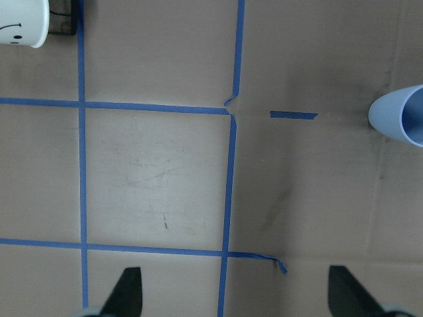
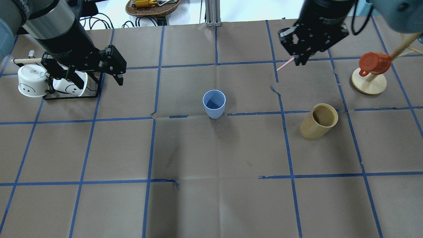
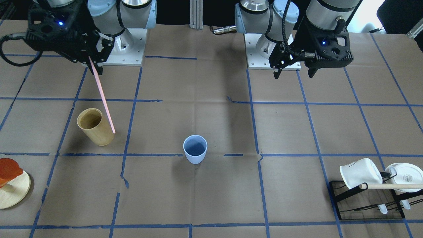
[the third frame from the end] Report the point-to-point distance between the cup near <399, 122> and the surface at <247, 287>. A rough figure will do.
Between the cup near <399, 122> and the surface at <247, 287>, the distance is 355 millimetres.
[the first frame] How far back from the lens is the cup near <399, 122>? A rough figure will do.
Seen from the camera, the cup near <399, 122> lies at a depth of 377 millimetres.
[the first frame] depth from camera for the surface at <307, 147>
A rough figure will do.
Seen from the camera, the surface at <307, 147> lies at a depth of 488 millimetres.
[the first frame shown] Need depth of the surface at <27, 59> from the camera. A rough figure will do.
The depth at the surface at <27, 59> is 470 millimetres.
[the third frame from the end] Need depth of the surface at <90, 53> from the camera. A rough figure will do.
Seen from the camera, the surface at <90, 53> lies at a depth of 468 millimetres.
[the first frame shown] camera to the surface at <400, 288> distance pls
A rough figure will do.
The surface at <400, 288> lies at roughly 527 millimetres from the camera.
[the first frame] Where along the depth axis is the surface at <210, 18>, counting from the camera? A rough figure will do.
The distance from the camera to the surface at <210, 18> comes out to 457 millimetres.
